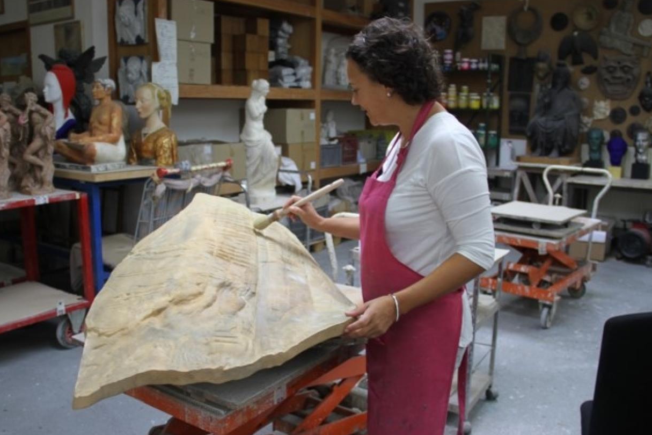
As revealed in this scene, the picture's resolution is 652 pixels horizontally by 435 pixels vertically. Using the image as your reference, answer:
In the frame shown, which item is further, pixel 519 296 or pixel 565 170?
pixel 565 170

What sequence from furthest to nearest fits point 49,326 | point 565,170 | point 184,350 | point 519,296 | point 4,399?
point 565,170 → point 519,296 → point 49,326 → point 4,399 → point 184,350

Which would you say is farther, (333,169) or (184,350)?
(333,169)

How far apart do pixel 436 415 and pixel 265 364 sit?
1.75 ft

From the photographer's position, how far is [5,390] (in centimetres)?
307

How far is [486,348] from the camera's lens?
12.2 feet

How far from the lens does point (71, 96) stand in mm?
4274

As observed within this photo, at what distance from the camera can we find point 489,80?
6.84 meters

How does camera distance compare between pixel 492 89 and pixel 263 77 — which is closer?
pixel 263 77

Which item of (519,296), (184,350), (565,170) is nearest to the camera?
(184,350)

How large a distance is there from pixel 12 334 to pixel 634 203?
19.0 ft

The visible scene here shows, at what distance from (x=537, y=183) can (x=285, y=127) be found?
2991mm

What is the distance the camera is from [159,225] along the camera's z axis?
144 inches

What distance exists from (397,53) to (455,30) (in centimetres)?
630

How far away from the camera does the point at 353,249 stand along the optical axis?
2932 millimetres

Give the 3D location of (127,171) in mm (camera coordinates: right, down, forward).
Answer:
(-1208, -283, 3794)

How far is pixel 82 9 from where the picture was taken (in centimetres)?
438

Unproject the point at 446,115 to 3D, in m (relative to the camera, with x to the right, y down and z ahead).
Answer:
(0.29, -0.24, 1.49)

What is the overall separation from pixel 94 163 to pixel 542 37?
16.6ft

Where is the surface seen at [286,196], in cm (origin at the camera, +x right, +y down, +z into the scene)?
(-34, -18, 539)

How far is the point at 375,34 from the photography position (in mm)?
1464

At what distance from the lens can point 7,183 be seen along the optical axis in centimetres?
340

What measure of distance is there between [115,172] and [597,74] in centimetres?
509
